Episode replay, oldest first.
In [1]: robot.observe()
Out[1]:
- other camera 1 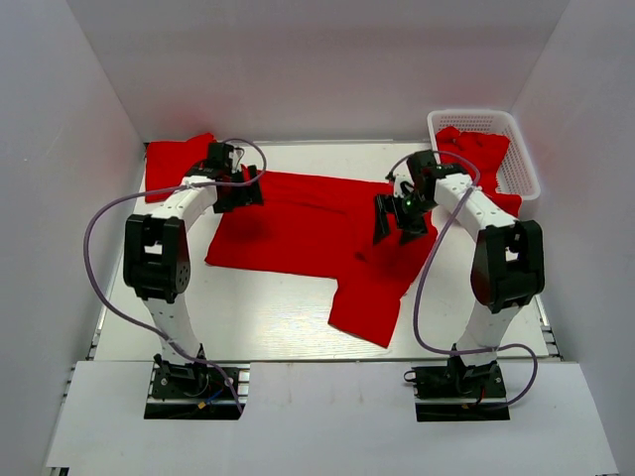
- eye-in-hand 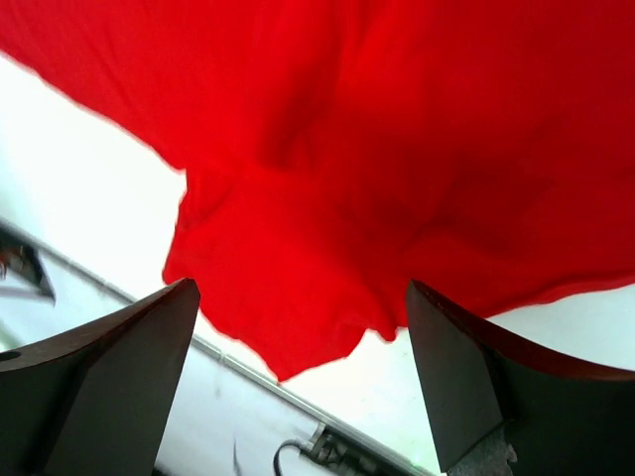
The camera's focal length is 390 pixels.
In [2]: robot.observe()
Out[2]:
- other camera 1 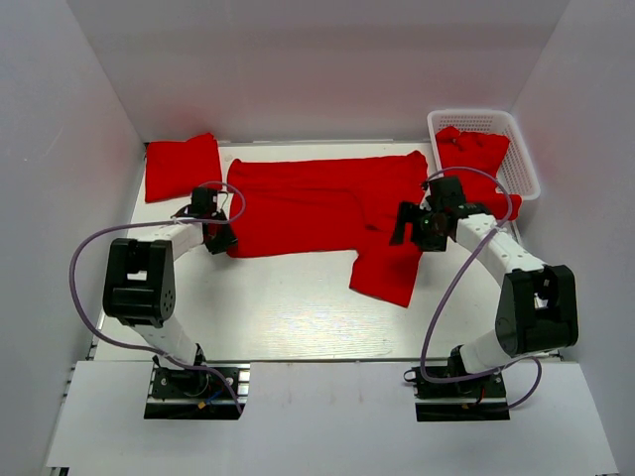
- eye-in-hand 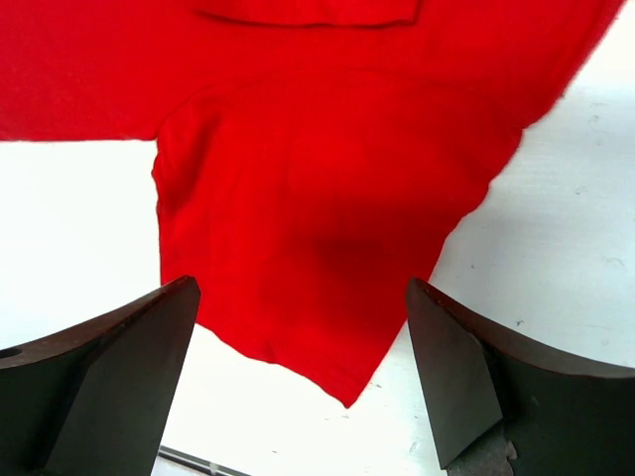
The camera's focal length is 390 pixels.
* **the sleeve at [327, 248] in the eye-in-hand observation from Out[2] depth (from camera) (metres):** 0.225
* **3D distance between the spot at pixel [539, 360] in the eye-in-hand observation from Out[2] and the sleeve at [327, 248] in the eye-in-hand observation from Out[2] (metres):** 0.157
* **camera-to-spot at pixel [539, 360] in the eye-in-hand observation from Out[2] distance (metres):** 0.074
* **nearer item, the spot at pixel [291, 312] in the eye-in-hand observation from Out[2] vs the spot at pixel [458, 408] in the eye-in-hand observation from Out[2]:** spot at pixel [458, 408] in the eye-in-hand observation from Out[2]
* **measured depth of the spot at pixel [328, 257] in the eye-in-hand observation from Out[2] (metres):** 0.227
